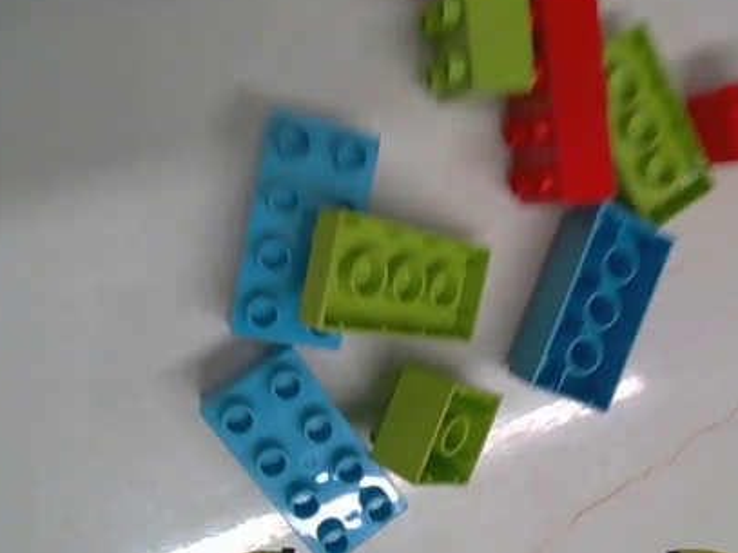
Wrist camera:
Starting from the lime brick near <383, 276>, which way in the image do you go to reach the light blue lego near <318, 165>: up or down?

up

I need to know whether the lime brick near <383, 276> is too wide for fingers that open to 19 millimeters. Is it? Write 1 for yes and 0 for no.

1

